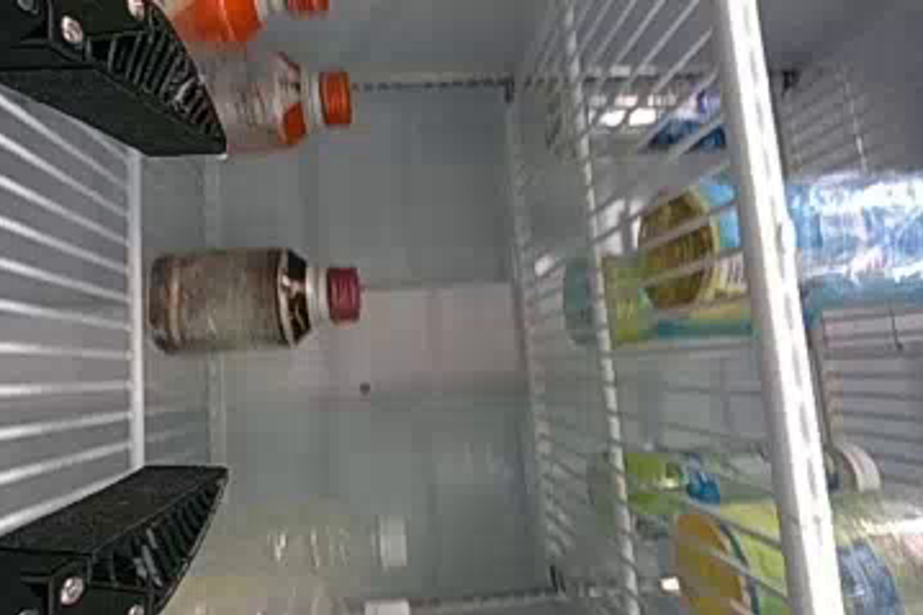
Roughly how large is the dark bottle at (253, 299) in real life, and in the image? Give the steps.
Physical span ≈ 12.5 cm
Endpoints: (150, 299), (358, 299)
Span in the image = 358 − 150 = 208 px
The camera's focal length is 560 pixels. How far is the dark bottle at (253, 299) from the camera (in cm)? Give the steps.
Distance from the camera = focal length × physical span / span in the image = 560 × 12.5 / 208 = 33.7 cm
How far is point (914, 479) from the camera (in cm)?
47.0
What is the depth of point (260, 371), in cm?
50.2
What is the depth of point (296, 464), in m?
0.501
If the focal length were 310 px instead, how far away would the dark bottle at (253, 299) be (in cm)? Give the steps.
Distance from the camera = focal length × physical span / span in the image = 310 × 12.5 / 208 = 18.6 cm
